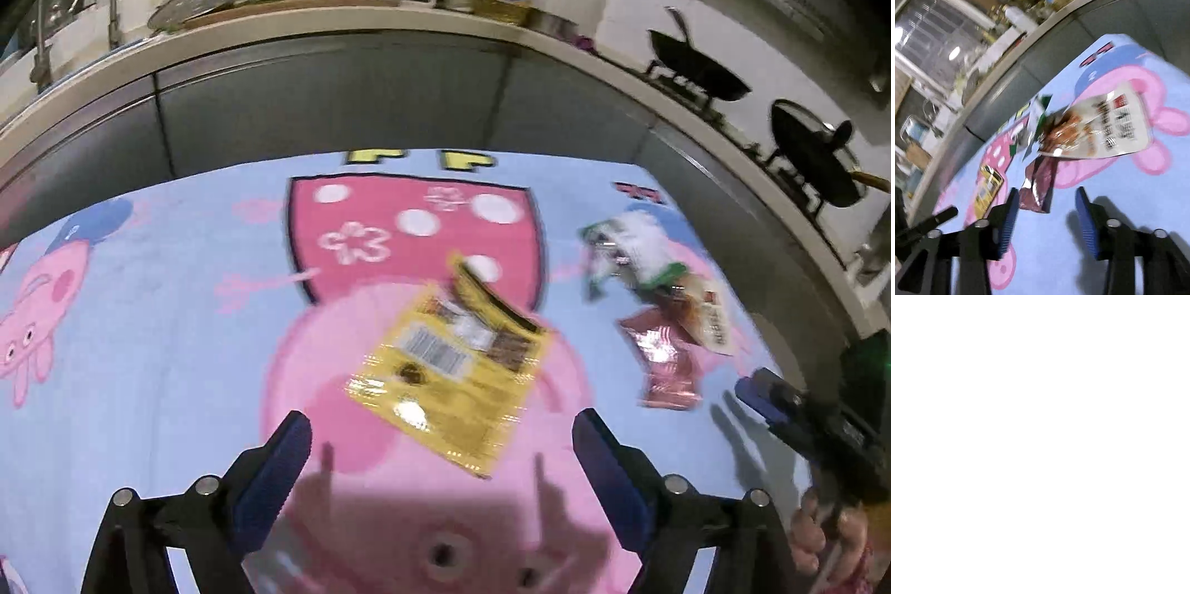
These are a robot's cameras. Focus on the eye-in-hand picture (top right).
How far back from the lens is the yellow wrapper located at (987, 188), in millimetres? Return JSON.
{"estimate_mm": 301}
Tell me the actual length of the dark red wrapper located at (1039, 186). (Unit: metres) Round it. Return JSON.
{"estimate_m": 0.07}
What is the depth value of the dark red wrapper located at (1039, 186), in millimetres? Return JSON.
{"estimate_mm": 182}
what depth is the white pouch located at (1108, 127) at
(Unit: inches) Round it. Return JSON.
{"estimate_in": 6}
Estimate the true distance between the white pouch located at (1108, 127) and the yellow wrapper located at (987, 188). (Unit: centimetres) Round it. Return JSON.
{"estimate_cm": 25}
